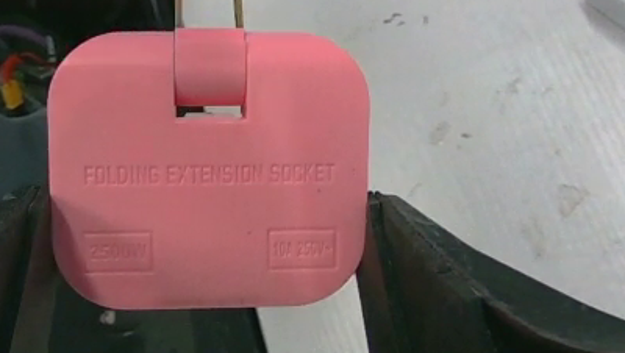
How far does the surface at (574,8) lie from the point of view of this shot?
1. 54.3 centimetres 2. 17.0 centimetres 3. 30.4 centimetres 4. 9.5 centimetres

3

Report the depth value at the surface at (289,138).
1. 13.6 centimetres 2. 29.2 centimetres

1

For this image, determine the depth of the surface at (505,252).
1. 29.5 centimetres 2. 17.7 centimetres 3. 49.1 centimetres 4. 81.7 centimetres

1

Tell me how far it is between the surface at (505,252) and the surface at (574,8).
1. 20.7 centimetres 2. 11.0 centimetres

2

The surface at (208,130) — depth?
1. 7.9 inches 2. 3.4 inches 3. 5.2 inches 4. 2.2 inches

3

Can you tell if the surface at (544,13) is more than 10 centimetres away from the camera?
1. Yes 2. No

1

